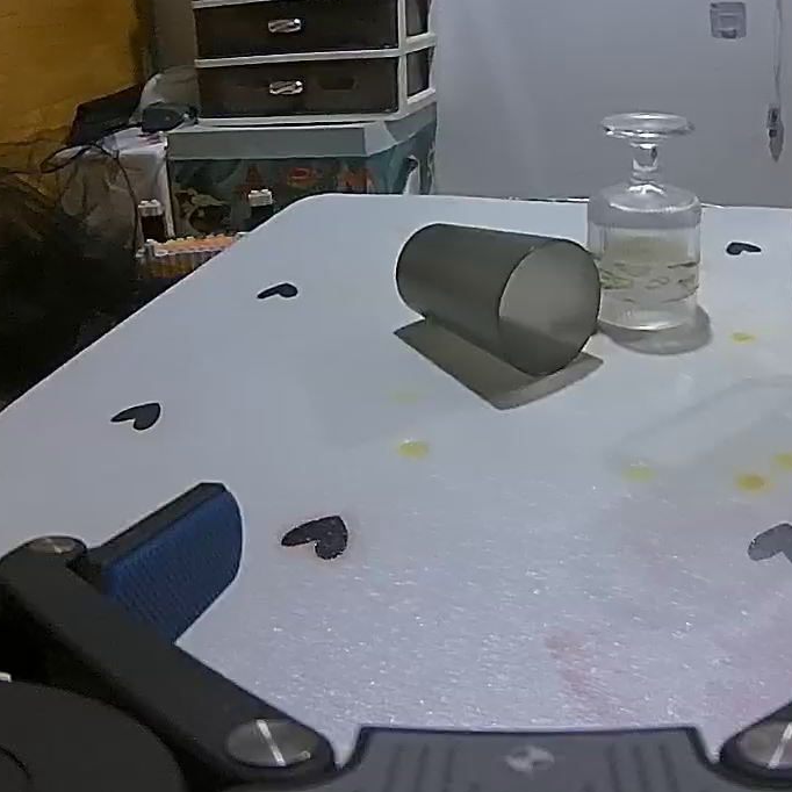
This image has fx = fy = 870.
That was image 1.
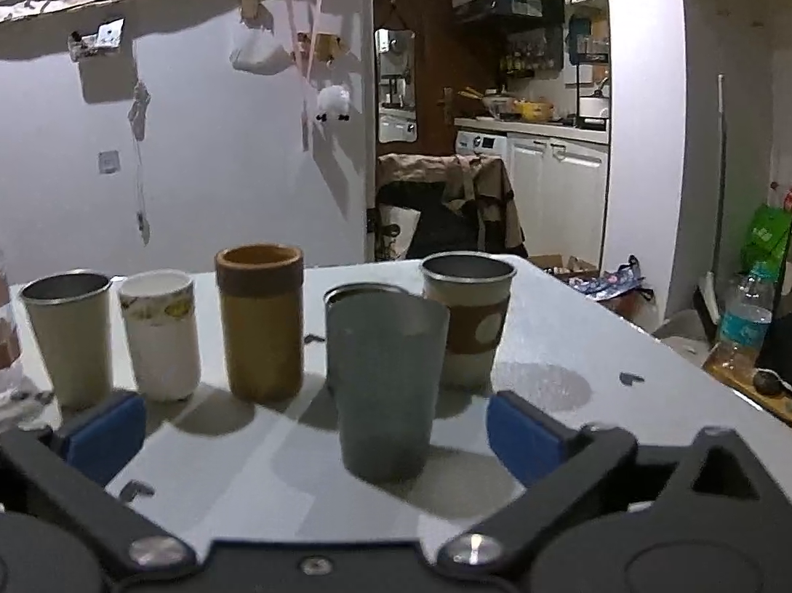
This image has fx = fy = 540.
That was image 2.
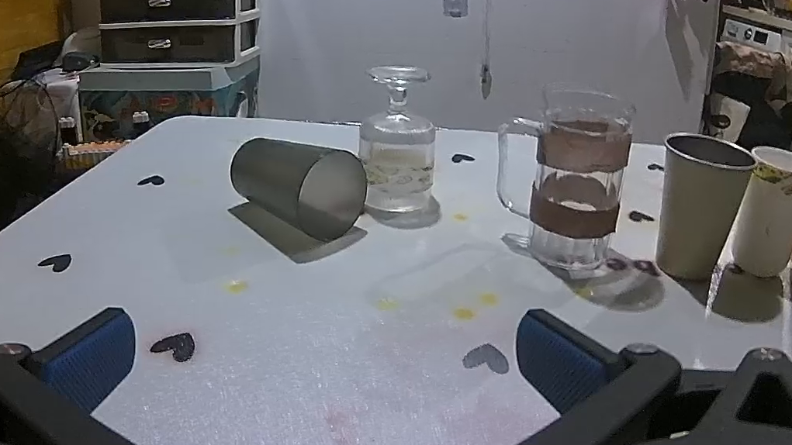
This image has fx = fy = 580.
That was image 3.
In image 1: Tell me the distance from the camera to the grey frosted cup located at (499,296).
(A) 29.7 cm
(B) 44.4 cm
B
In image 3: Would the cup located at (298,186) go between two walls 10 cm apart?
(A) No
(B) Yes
B
